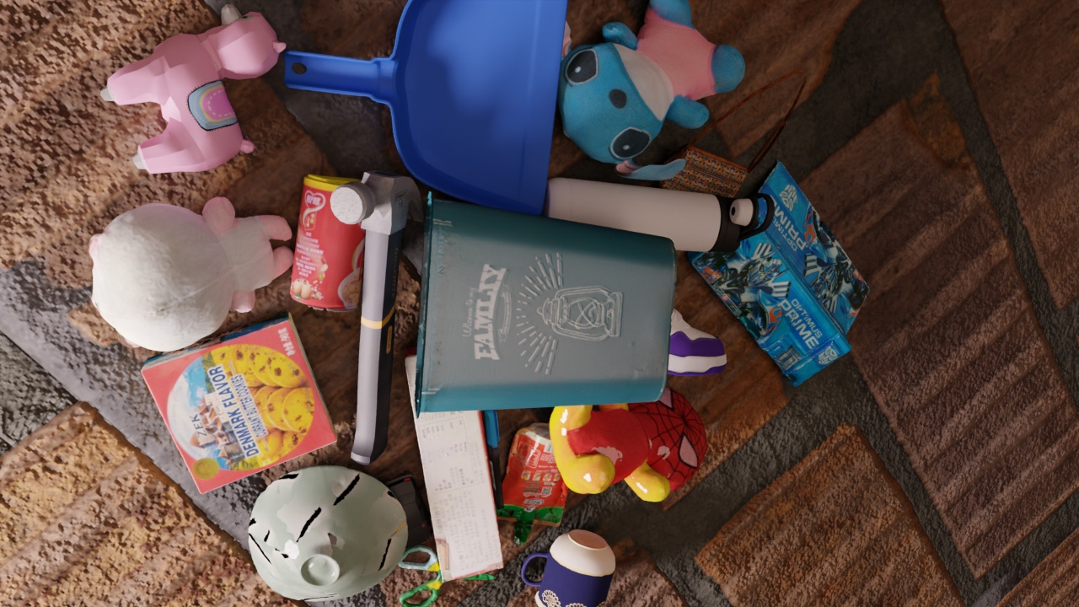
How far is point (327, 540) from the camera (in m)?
0.781
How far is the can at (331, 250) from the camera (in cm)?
75.3
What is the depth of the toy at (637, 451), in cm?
88.8
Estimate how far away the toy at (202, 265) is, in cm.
71.0
